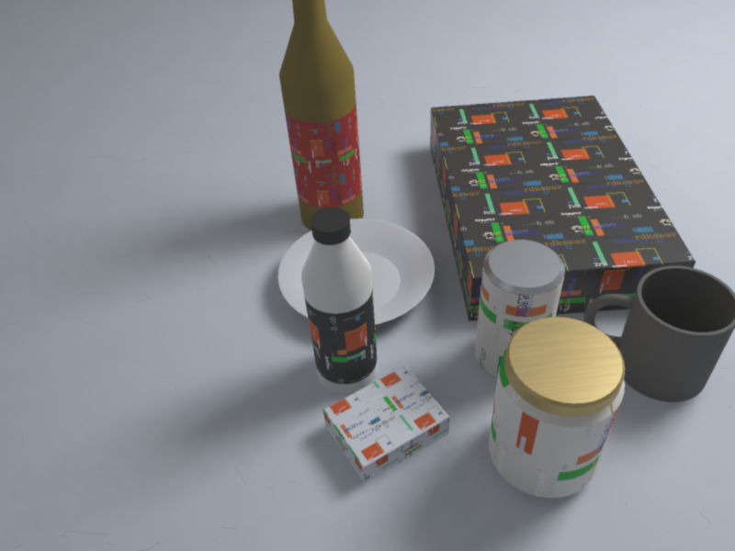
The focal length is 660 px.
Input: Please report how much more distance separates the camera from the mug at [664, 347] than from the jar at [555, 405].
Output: 10.1cm
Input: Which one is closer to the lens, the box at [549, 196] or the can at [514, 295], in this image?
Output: The can
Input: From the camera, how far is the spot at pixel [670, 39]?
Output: 108.1cm
